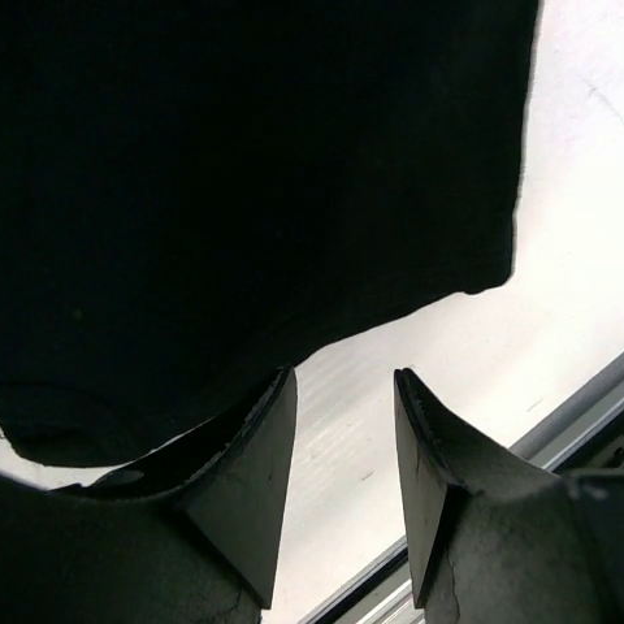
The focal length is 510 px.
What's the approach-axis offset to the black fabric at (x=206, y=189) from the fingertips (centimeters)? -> ~3.2 centimeters
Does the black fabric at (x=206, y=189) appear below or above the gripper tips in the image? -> above
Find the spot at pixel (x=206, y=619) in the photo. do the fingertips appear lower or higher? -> higher
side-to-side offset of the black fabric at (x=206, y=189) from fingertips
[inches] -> left by 1.5 inches
